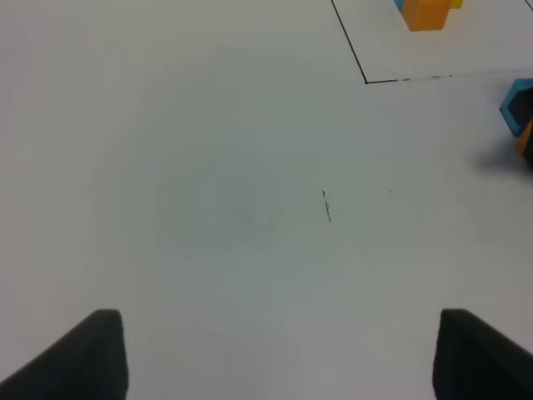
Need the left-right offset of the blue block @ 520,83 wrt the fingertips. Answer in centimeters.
23.4 cm right.

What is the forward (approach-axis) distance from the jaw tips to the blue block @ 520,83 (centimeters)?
38.3 cm.

